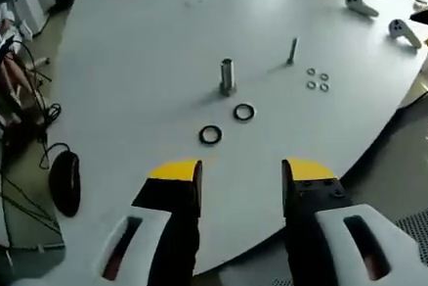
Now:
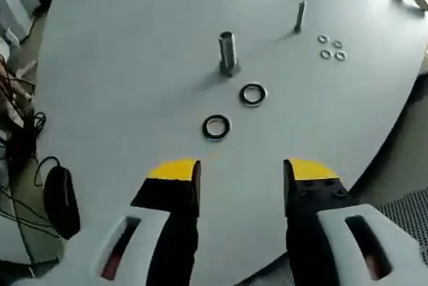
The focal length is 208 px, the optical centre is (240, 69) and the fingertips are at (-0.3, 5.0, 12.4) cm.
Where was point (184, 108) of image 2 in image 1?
[183, 119]
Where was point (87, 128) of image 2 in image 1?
[98, 126]
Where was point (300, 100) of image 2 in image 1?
[284, 121]
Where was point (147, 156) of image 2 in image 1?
[146, 157]
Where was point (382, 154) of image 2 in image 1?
[350, 178]
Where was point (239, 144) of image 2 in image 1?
[230, 150]
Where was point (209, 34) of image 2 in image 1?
[211, 58]
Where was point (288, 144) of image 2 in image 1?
[273, 154]
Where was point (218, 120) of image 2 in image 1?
[212, 129]
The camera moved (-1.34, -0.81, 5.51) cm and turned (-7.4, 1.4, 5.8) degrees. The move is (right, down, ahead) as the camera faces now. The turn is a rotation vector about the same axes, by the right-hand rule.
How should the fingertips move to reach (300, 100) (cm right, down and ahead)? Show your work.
In image 1: (284, 121)
Lens distortion: small
With the camera's turn undone = (284, 121) rotated by (7.4, -1.4, -5.8) degrees = (281, 89)
Parallax in x = 281 − 300 = -19 px
Pixels from centre = 281 − 240 = 41 px
Depth = (focal length × move right − pixels from centre × move ahead) ÷ parallax = (208 × (-1.34) − 41 × 5.51) ÷ (-19) = (-278.72 − 225.91) ÷ (-19) = -504.63 ÷ (-19) = 26.6 cm
Right of the camera ≈ 8.0 cm
Down from the camera ≈ 4.1 cm
From the fingertips = (right, down, depth) − fingertips = (8.0, 4.1, 26.6) − (-0.3, 5.0, 12.4) = (8.3, -0.9, 14.2) cm
Between the fingers? no
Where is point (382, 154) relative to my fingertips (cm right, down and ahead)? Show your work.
In image 1: (350, 178)
Lens distortion: too large to triangulate
Depth by eye ≈ 20.8 cm
Right of the camera ≈ 18.6 cm
Down from the camera ≈ 11.0 cm
From the fingertips = (right, down, depth) − fingertips = (18.6, 11.0, 20.8) − (-0.3, 5.0, 12.4) = (18.9, 6.0, 8.4) cm
Between the fingers? no
